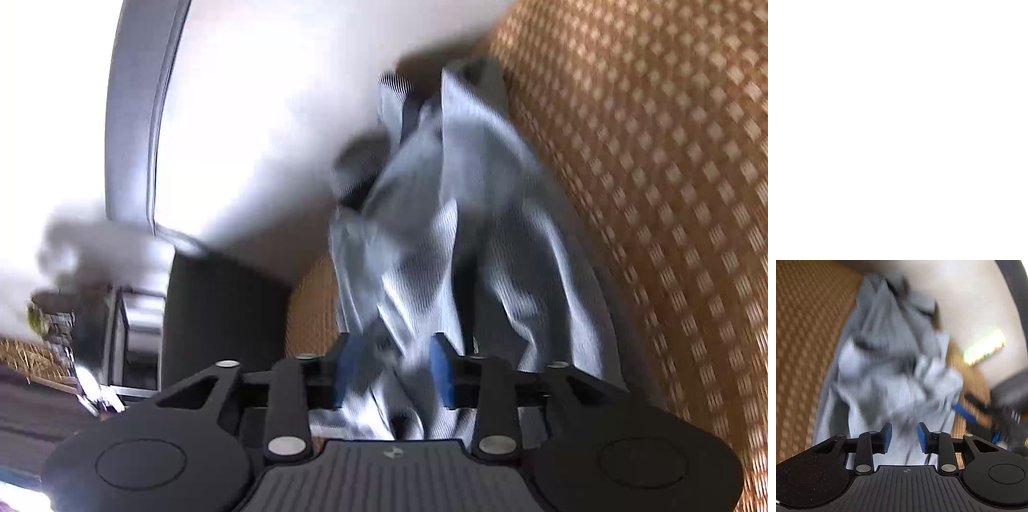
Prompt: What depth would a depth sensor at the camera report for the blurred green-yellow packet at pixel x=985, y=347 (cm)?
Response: Approximately 51.8 cm

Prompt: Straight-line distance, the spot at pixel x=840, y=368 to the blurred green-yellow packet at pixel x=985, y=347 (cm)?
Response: Approximately 56.7 cm

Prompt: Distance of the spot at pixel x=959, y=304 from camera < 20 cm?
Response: No

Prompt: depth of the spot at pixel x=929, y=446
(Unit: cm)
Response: Approximately 9.1 cm

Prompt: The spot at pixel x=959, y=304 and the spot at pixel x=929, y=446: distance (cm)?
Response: Approximately 48.5 cm

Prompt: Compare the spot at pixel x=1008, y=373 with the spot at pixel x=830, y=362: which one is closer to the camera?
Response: The spot at pixel x=830, y=362

